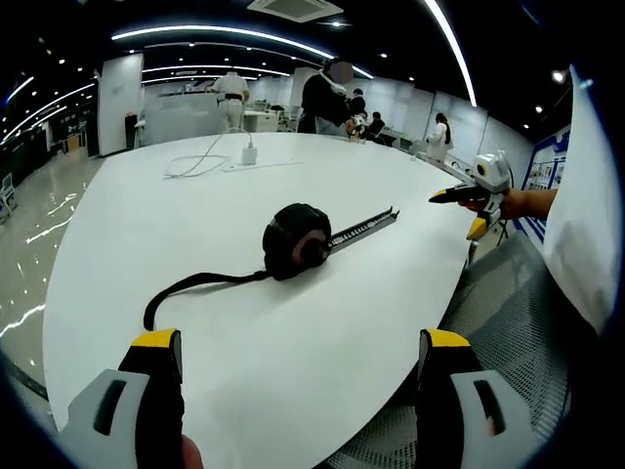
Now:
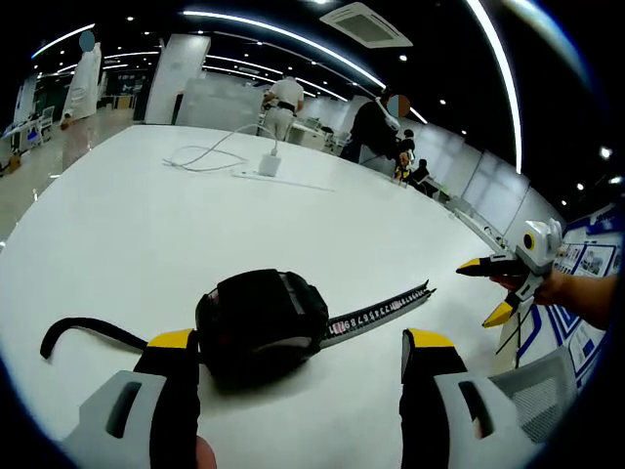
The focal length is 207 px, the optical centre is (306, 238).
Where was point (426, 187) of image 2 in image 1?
[384, 138]
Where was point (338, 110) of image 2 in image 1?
[282, 86]
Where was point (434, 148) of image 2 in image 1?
[385, 99]
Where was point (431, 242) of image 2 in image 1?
[393, 183]
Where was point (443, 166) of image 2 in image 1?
[399, 114]
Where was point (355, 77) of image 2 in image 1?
[293, 52]
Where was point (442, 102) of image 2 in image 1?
[383, 55]
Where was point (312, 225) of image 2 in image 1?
[297, 190]
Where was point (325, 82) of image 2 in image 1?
[264, 63]
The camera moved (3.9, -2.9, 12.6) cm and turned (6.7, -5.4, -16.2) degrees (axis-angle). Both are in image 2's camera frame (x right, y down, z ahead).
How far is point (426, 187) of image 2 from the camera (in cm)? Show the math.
Same point in image 1: (384, 138)
Lens distortion: too large to triangulate
Depth by eye ~ 174.5 cm
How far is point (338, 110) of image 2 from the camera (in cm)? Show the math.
Same point in image 1: (282, 86)
Lens distortion: too large to triangulate
Depth by eye ~ 552.0 cm
